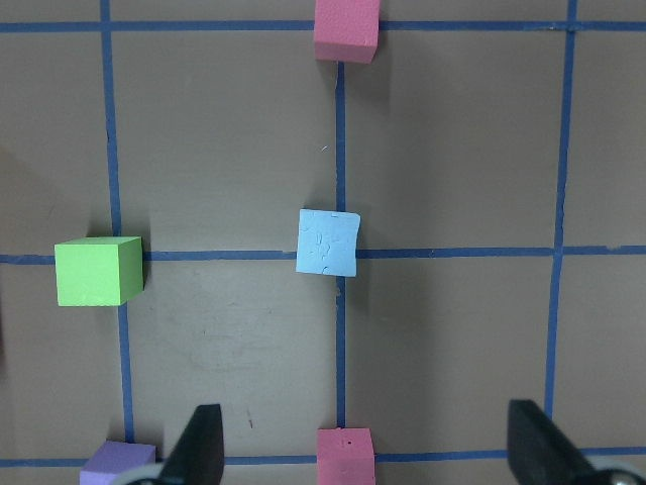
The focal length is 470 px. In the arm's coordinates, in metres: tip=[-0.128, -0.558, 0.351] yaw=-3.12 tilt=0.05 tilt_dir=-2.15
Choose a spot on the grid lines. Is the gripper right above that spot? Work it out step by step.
Grid lines: at (341, 303)
Where the gripper would land: (330, 274)
Gap right in the picture ≈ 0.012 m
Gap up in the picture ≈ -0.033 m
Picture right, in the arm's axes = (cos(yaw), sin(yaw)) = (cos(-3.12), sin(-3.12)) = (-1.000, -0.022)
Picture up, in the arm's axes = (-sin(yaw), cos(yaw)) = (0.022, -1.000)
Move = gap right × picture right + gap up × picture up = 0.012 × (-1.000, -0.022) + (-0.033) × (0.022, -1.000) = (-0.013, 0.033) m
Goal = tip + move = (-0.128, -0.558) + (-0.013, 0.033) = (-0.141, -0.525) m
Distance to move = √((-0.013)² + 0.033²) = 0.035 m
Lined up (within 0.02 m)? 0.035 ≥ 0.02, so no
